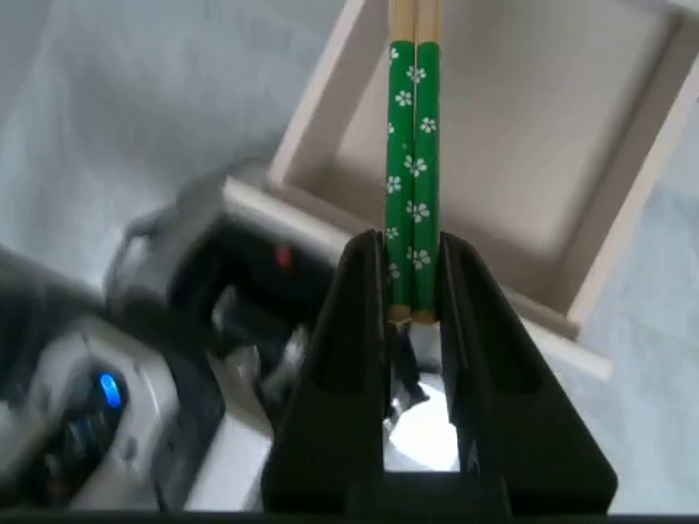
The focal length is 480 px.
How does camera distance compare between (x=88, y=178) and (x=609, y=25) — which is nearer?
(x=609, y=25)

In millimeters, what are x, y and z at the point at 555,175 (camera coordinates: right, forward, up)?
(252, 568, 106)

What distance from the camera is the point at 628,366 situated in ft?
2.947

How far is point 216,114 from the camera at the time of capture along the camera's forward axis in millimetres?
1066

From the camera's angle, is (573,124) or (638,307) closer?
(573,124)

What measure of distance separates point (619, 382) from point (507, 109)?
63.3 centimetres

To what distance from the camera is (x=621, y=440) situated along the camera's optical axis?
910 millimetres

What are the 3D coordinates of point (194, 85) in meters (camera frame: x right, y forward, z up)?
(-0.345, 1.076, 0.396)

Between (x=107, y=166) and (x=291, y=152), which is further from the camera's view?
(x=107, y=166)

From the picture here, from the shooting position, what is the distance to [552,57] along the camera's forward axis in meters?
0.554

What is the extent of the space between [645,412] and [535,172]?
628 millimetres

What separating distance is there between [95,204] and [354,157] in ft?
2.613

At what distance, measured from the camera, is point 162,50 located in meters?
1.091

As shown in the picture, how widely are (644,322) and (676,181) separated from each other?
28.1 centimetres

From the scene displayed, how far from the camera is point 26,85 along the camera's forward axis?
46.25 inches

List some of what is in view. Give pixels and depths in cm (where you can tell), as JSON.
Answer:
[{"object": "chopsticks", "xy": [414, 189]}, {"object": "drawer", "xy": [494, 160], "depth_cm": 57.9}]

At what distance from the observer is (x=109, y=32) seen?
1119mm

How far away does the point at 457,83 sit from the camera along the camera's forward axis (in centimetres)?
58.8
